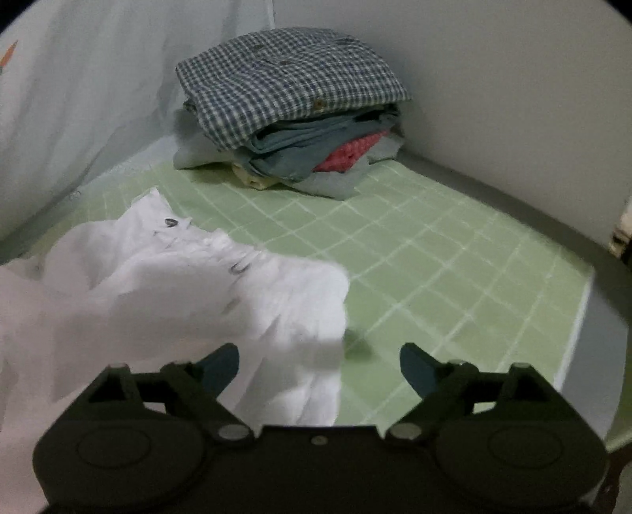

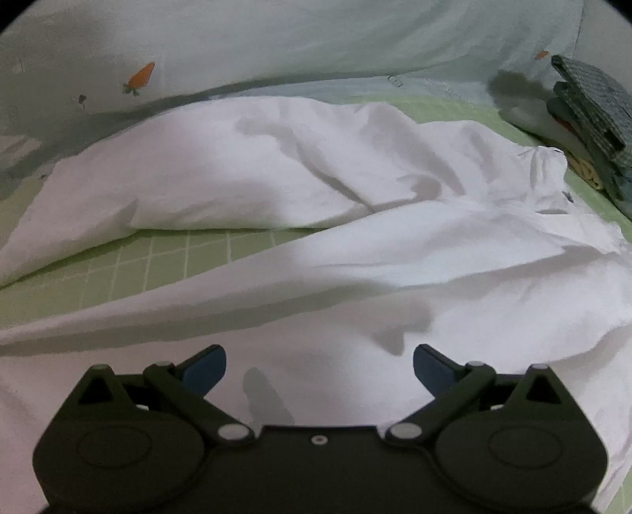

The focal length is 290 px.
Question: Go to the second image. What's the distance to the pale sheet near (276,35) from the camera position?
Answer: It's about 31.3 centimeters away.

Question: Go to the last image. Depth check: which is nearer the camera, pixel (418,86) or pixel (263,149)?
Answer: I'd say pixel (263,149).

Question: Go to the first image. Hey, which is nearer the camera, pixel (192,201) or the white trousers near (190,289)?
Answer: the white trousers near (190,289)

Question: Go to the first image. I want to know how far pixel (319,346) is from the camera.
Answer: Roughly 19.4 centimeters from the viewpoint.

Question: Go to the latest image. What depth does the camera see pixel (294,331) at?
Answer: I'd estimate 17.1 centimeters.

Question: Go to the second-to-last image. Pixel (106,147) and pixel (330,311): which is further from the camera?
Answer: The more distant is pixel (106,147).

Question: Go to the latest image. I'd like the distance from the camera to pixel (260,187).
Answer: Depth: 25.2 centimeters.

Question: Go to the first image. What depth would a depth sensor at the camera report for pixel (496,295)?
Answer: About 21.2 centimeters.

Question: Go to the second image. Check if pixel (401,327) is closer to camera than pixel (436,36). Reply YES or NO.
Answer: YES

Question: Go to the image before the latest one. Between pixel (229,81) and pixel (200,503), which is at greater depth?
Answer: It's pixel (229,81).

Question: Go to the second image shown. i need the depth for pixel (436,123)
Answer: The depth is 35.1 centimeters.

